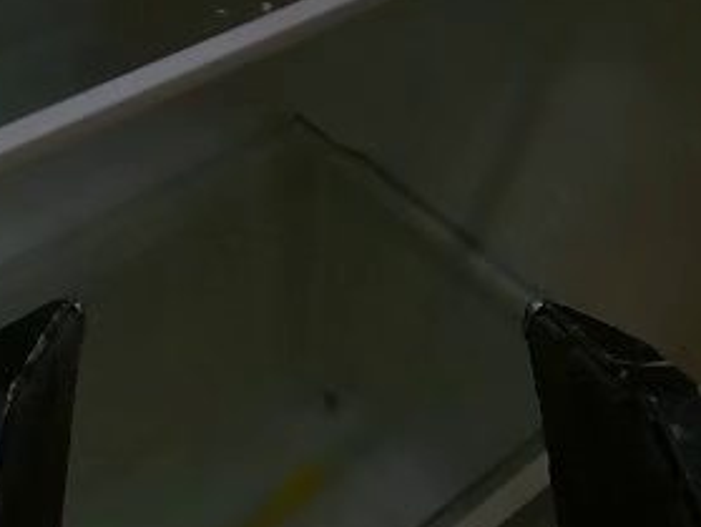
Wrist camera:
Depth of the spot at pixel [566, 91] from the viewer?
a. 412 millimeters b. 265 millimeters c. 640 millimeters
a
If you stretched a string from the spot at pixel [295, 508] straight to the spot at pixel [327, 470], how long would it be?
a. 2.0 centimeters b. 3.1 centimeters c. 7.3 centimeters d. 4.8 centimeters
b
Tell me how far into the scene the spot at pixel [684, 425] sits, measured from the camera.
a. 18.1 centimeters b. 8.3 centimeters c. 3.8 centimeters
b
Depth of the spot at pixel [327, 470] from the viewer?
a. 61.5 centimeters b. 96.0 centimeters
a
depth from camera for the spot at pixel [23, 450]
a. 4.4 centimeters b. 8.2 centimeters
b
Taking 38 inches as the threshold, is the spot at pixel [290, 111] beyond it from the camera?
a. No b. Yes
a
